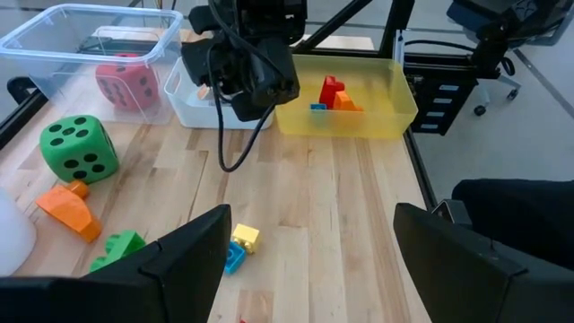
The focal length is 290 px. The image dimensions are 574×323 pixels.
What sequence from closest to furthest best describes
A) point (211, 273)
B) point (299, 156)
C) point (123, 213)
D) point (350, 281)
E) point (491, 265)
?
point (491, 265) → point (211, 273) → point (350, 281) → point (123, 213) → point (299, 156)

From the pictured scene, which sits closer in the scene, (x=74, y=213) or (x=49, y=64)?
(x=74, y=213)

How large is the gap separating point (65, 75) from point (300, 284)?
1.639ft

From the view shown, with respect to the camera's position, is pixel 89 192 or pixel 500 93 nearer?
pixel 89 192

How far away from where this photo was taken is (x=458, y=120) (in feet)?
6.310

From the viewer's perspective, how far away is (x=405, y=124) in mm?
522

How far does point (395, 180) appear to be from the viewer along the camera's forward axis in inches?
19.25

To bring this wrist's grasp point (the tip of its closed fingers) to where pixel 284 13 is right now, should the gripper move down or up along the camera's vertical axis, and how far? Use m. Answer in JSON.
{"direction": "up", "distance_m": 0.189}

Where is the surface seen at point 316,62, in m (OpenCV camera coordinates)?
(0.061, -0.231, 0.658)

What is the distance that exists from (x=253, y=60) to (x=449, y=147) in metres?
1.739

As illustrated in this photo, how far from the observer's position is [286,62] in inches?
13.03

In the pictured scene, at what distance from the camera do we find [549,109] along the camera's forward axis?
202.7 centimetres

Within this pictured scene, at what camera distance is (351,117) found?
0.512 m

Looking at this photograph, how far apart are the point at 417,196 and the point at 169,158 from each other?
0.422 metres

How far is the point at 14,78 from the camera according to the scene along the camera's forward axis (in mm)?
581

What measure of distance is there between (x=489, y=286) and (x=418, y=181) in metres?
0.460

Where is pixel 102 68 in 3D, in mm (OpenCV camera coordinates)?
(-294, -151, 453)

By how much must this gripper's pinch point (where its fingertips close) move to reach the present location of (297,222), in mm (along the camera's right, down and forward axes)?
(2, 67, 322)

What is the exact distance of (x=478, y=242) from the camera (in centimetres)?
7.2

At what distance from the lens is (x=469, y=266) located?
0.225 feet

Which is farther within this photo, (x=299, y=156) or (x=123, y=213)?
(x=299, y=156)

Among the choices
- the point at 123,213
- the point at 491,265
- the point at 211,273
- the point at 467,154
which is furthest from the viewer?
the point at 467,154

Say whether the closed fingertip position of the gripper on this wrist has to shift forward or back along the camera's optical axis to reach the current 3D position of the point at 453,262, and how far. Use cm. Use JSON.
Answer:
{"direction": "back", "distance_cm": 3.5}

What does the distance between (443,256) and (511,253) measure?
0.051 feet

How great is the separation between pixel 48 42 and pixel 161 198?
1.204ft

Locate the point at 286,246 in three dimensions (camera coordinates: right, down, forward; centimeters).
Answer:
(-0.4, 11.5, 40.6)

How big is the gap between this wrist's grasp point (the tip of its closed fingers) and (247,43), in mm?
278
